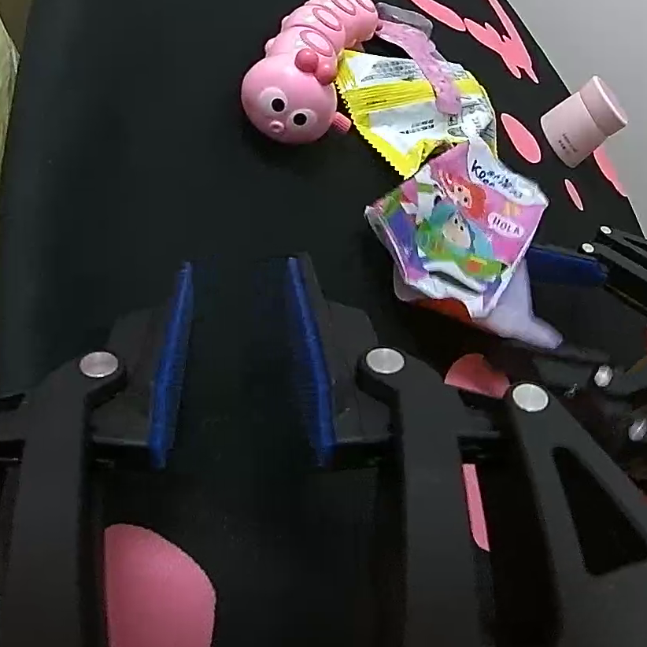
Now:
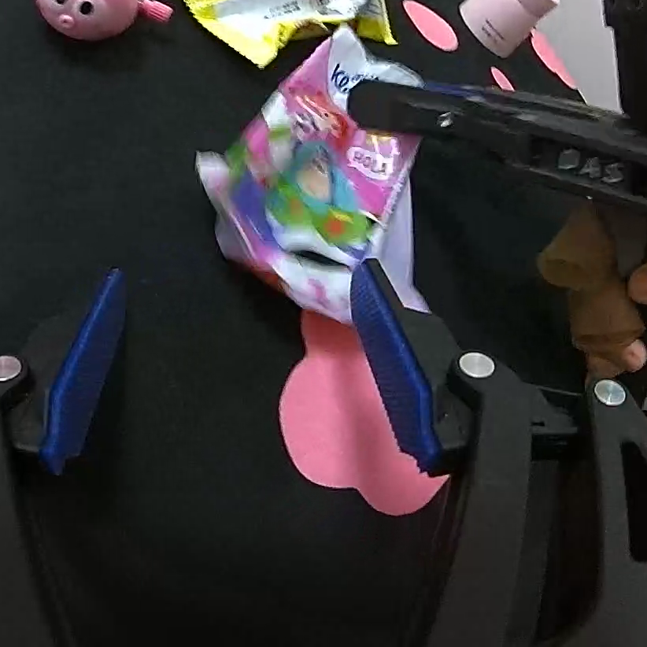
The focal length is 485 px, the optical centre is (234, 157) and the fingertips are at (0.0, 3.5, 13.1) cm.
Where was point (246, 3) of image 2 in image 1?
[394, 116]
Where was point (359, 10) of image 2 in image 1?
[480, 133]
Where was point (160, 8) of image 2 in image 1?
[343, 120]
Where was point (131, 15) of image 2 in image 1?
[327, 126]
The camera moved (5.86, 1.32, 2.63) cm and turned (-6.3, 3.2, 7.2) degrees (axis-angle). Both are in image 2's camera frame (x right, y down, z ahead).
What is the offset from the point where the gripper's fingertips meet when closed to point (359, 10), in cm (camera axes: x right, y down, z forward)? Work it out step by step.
In image 1: (480, 133)
Lens distortion: too large to triangulate
Depth by eye ≈ 22.9 cm
Right of the camera ≈ 6.2 cm
Down from the camera ≈ -7.3 cm
Offset = (right, down, depth) - fingertips = (6.2, -7.3, 22.9) - (0.0, 3.5, 13.1) = (6.2, -10.8, 9.8) cm
Would closing now pinch that exact spot? no
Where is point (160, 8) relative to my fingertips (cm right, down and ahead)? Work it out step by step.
In image 1: (343, 120)
Lens distortion: small
Corrected for the turn = (343, 120) rotated by (6.3, -3.2, -7.2) degrees = (308, 55)
Disparity in x = 308 - 160 = 148 px
Pixels from centre = 308 - 234 = 74 px
Depth = (focal length * move right - pixels from centre * move ahead) / disparity = (485 * 5.86 - 74 * 2.63) / 148 = (2842.1 - 194.62) / 148 = 2647.48 / 148 = 17.9 cm
Right of the camera ≈ -2.8 cm
Down from the camera ≈ -5.7 cm
Offset = (right, down, depth) - fingertips = (-2.8, -5.7, 17.9) - (0.0, 3.5, 13.1) = (-2.8, -9.2, 4.8) cm
Would closing now pinch that exact spot? no
